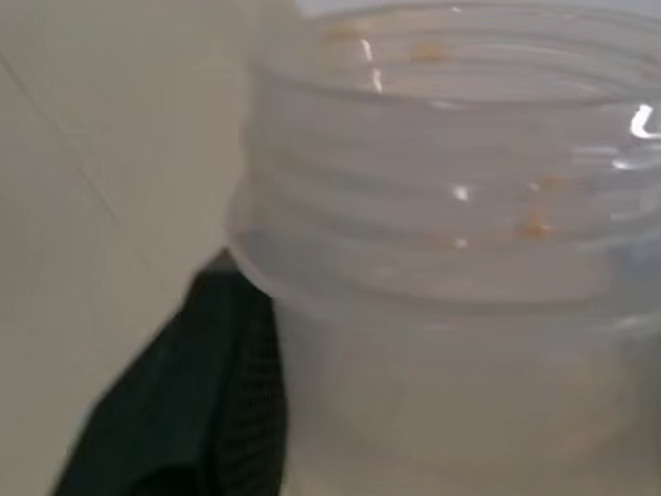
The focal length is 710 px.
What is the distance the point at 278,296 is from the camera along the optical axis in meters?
0.072

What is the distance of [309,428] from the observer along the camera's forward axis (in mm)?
80

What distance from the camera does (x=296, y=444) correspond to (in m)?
0.082

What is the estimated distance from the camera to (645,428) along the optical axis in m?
0.076

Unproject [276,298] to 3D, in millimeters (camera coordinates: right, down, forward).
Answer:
(-5, 5, 72)

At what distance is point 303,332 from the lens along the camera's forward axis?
73mm

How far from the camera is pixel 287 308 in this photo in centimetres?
7.2

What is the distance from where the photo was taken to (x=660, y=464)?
80 millimetres

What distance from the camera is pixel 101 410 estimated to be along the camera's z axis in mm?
66

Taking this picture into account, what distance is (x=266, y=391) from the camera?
7.2 centimetres
